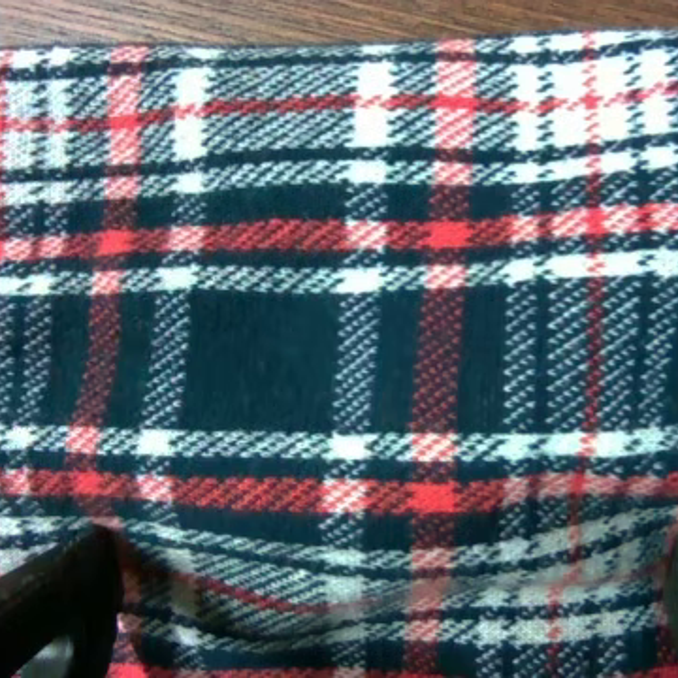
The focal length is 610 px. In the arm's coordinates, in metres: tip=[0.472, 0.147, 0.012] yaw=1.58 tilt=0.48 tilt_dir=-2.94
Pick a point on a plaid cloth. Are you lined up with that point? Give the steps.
Plaid cloth: at (415, 319)
Where the gripper would land: (405, 561)
Error right in the picture ≈ 0.003 m
Error up in the picture ≈ 0.037 m
Picture right, in the arm's axes = (cos(yaw), sin(yaw)) = (cos(1.58), sin(1.58)) = (-0.009, 1.000)
Picture up, in the arm's axes = (-sin(yaw), cos(yaw)) = (-1.000, -0.009)
Move = error right × picture right + error up × picture up = 0.003 × (-0.009, 1.000) + 0.037 × (-1.000, -0.009) = (-0.037, 0.003) m
Goal = tip + move = (0.472, 0.147) + (-0.037, 0.003) = (0.435, 0.150) m
Length of the move = √((-0.037)² + 0.003²) = 0.037 m
Lined up (within 0.02 m)? 0.037 ≥ 0.02, so no
